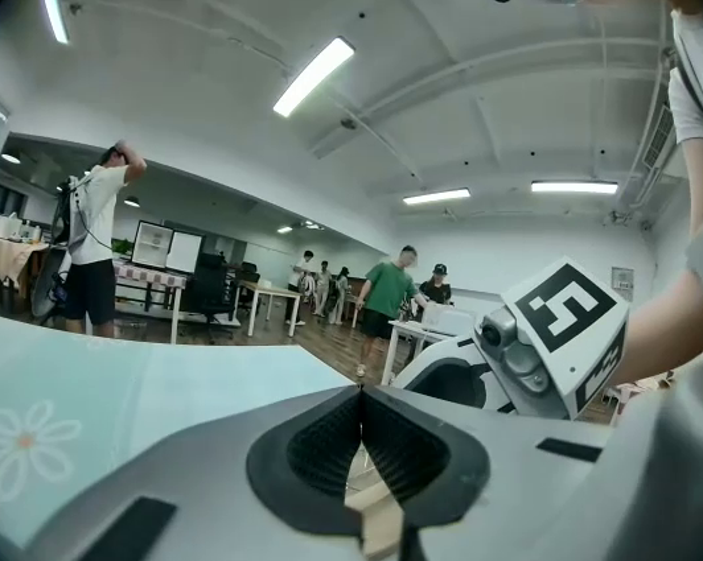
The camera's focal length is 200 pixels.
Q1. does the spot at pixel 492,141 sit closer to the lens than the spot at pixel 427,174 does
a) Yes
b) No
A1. a) Yes

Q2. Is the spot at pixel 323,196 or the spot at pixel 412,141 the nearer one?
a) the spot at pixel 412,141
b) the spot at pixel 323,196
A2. a) the spot at pixel 412,141

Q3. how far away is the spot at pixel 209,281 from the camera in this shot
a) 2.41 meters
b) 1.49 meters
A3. a) 2.41 meters

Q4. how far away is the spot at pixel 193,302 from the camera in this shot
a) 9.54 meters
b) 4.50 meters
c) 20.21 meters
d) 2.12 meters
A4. d) 2.12 meters

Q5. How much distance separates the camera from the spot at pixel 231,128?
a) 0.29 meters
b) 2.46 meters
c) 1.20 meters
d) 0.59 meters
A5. b) 2.46 meters

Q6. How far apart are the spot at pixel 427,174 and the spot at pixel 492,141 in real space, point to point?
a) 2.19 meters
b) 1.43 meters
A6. b) 1.43 meters

